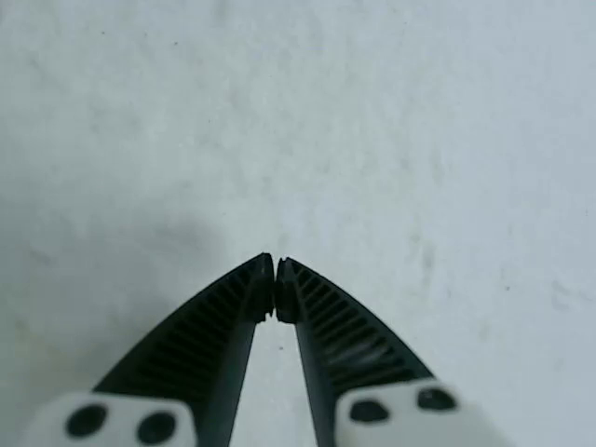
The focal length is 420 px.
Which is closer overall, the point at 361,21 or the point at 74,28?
the point at 74,28

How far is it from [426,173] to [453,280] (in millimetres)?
52

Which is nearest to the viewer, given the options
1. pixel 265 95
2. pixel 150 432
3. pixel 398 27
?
pixel 150 432

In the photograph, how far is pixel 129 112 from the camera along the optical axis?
152 millimetres

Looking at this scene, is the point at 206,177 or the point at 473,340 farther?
the point at 473,340

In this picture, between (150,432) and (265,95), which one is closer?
(150,432)

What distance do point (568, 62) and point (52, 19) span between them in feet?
0.891

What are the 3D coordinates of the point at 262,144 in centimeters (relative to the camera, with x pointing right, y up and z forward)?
(-1.2, 2.9, 17.0)

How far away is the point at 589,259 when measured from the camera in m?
0.240

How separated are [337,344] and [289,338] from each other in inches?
2.85

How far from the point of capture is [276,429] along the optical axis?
158mm

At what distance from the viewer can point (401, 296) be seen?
0.188 m

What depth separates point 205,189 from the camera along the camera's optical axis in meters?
0.159

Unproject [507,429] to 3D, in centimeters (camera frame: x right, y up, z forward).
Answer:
(10.3, -10.2, 20.3)

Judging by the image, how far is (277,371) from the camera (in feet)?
0.529

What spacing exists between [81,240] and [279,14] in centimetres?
12.1

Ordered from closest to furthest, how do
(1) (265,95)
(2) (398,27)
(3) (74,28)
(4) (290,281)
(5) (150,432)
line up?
(5) (150,432) → (4) (290,281) → (3) (74,28) → (1) (265,95) → (2) (398,27)

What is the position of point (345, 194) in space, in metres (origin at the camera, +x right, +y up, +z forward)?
(0.023, 0.010, 0.183)

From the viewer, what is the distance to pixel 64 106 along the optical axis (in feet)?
0.471

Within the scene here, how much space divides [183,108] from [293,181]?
5.1 cm

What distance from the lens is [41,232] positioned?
0.136 m

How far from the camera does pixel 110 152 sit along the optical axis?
147mm

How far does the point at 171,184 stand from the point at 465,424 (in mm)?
119
